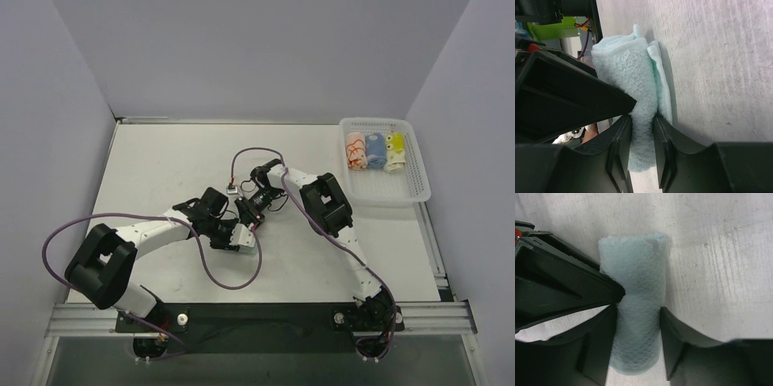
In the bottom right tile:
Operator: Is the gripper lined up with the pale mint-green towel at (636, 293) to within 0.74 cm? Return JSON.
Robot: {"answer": false}
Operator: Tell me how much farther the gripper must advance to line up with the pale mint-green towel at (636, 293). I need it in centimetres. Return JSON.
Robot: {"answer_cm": 0.5}
